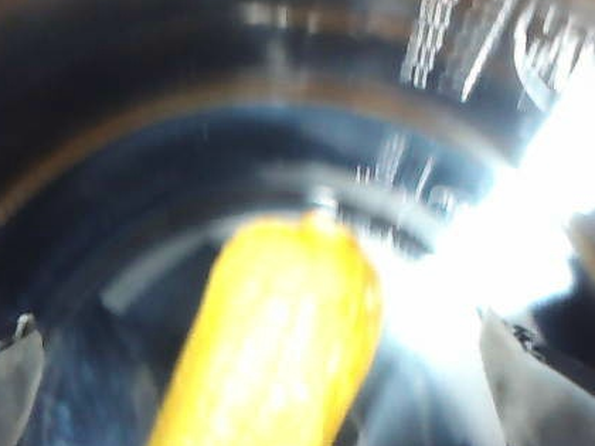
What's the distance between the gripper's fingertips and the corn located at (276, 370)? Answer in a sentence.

The gap from the gripper tips to the corn located at (276, 370) is around 1.3 centimeters.

